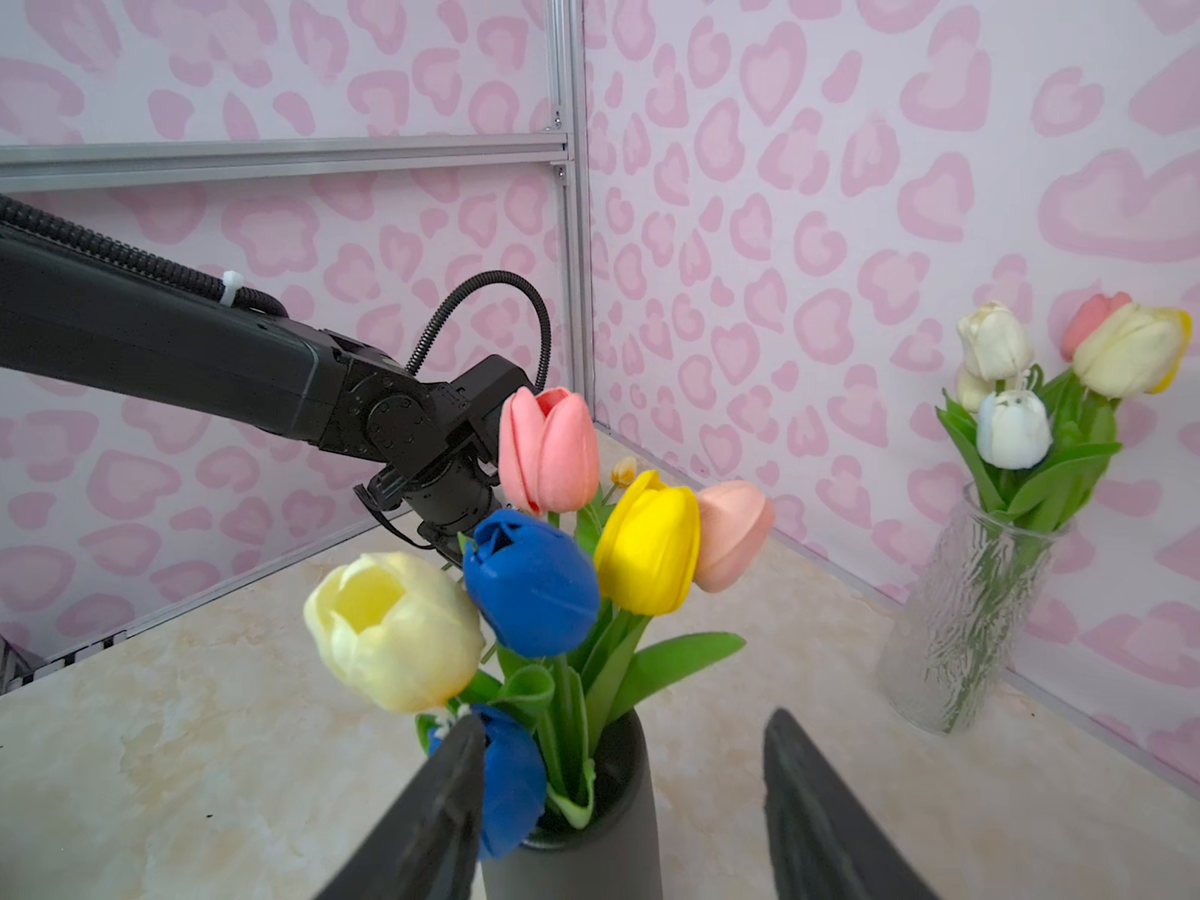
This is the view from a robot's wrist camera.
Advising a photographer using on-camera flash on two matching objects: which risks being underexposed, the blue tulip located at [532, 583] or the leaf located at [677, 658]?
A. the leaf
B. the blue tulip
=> A
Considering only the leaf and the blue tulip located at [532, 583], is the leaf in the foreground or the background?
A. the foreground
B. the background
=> B
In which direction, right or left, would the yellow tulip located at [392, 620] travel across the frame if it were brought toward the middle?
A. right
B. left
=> A
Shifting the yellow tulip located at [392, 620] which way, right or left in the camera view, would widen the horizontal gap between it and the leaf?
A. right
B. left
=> B
